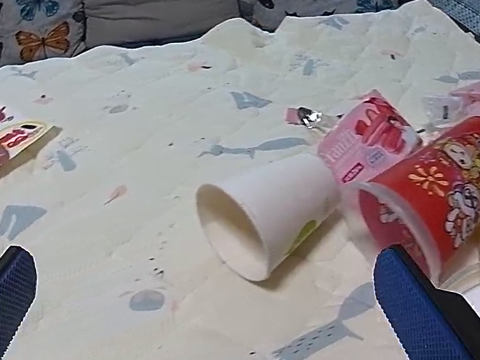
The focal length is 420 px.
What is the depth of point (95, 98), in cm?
51.2
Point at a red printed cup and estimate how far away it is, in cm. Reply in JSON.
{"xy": [431, 201], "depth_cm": 20.8}
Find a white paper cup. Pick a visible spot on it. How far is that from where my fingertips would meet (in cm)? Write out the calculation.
Where the fingertips would meet: at (199, 241), depth ~ 13.1 cm
White paper cup: at (261, 214), depth ~ 24.8 cm
Forward = object depth - fingertip depth = 24.8 - 13.1 = 11.7 cm
Right of the fingertips ~ 3.7 cm
Down from the fingertips ~ 1.5 cm
Total distance = sqrt(forward**2 + right**2 + down**2) = sqrt(11.7**2 + 3.7**2 + 1.5**2) = 12.4 cm
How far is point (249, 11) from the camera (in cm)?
165.3
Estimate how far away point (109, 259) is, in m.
0.302
